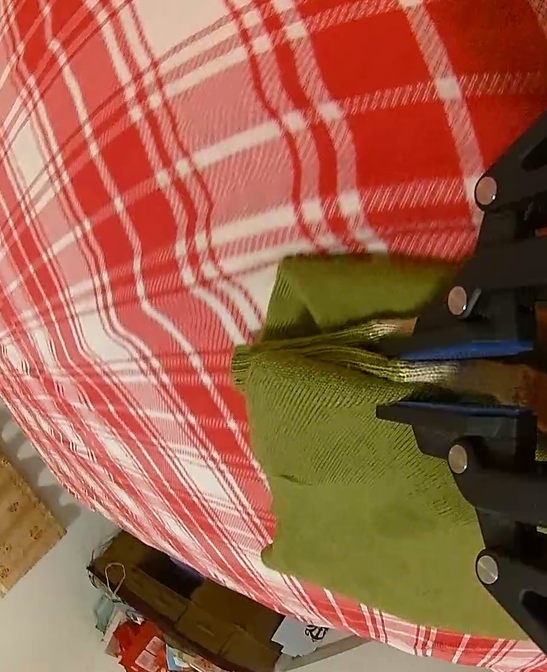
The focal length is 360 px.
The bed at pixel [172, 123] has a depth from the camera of 14 centimeters.
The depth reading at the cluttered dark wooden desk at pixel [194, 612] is 128 centimeters.
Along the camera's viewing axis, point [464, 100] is 8 centimeters out.
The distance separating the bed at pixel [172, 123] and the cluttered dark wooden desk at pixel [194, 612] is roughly 181 centimeters.
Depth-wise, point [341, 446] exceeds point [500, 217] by 7 centimeters.
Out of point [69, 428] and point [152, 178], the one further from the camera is point [69, 428].
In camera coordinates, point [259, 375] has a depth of 14 centimeters.
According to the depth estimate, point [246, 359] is 16 centimeters from the camera.
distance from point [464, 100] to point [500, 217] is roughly 5 centimeters
